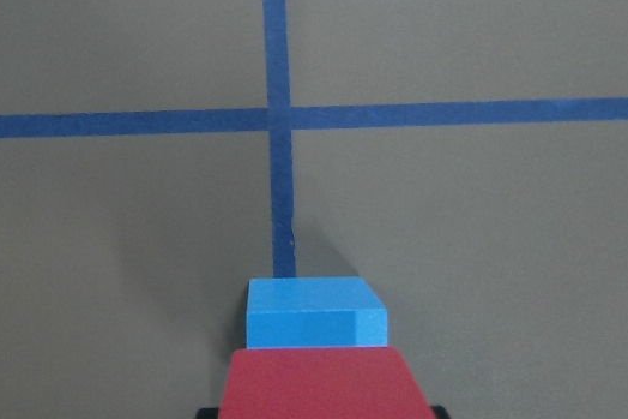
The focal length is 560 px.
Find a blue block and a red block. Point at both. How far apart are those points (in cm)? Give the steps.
Blue block: pixel (316, 310), depth ≈ 19.6 cm
Red block: pixel (314, 383), depth ≈ 14.9 cm
Difference in the image plane ≈ 0.6 cm
Depth difference = 19.6 - 14.9 = 4.7 cm
Total distance = √(difference in the image plane² + depth difference²) = √(0.6² + 4.7²) = 4.7 cm
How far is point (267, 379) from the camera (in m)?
0.151
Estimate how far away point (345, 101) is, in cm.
24.6
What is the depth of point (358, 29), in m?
0.246
